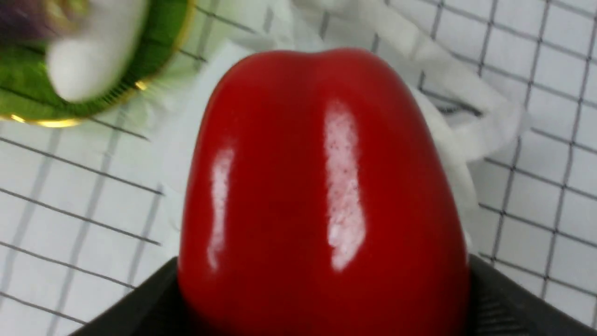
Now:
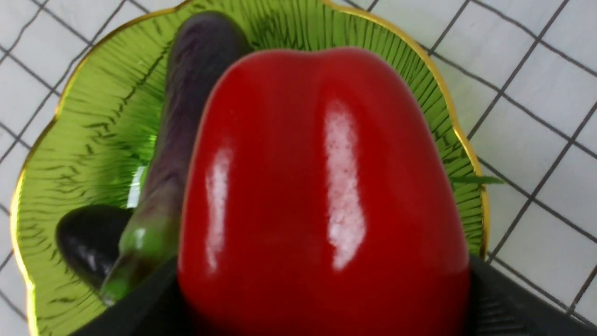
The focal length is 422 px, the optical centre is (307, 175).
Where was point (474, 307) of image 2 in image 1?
on the gripper
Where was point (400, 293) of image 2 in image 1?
on the gripper
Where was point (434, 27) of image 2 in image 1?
out of view
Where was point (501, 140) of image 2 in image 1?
out of view
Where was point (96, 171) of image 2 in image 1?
out of view
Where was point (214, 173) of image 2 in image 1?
moved
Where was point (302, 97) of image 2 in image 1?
moved
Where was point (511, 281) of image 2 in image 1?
on the gripper
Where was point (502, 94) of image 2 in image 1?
out of view
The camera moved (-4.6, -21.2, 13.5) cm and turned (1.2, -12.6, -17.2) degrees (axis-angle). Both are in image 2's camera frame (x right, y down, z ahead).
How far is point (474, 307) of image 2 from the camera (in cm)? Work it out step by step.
In image 1: it moves with the camera, so can't triangulate
Depth ≈ 10.0 cm
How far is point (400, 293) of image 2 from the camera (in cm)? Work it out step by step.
In image 1: it moves with the camera, so can't triangulate
Depth ≈ 8.1 cm
